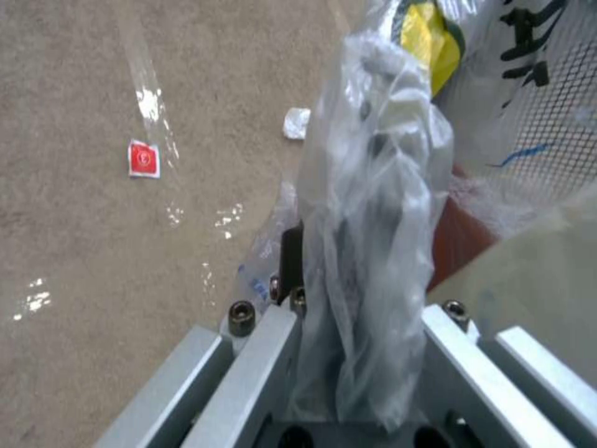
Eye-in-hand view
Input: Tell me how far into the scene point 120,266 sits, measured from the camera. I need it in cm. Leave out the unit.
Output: 44.9
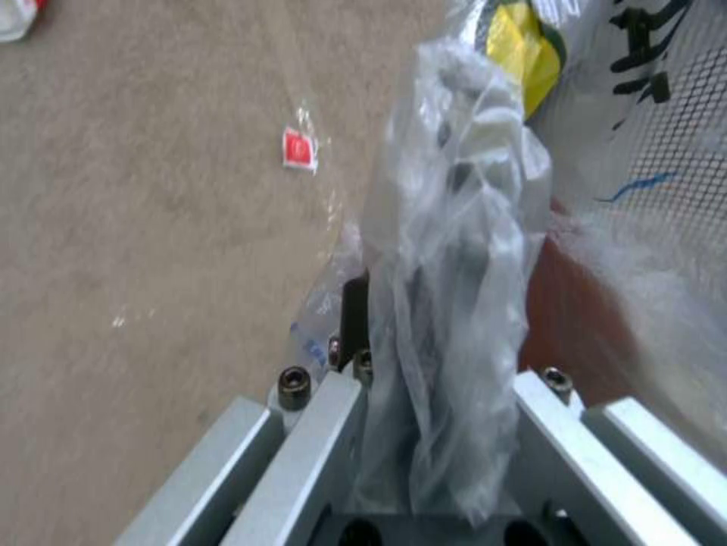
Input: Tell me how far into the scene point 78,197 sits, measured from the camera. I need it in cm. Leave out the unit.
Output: 45.7
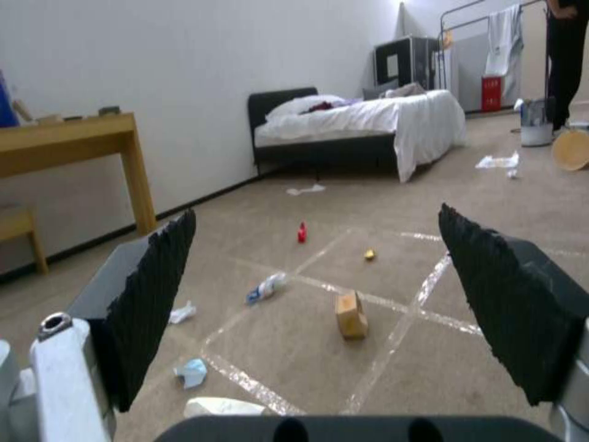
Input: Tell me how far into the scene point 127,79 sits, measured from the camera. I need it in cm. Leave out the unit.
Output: 271.8
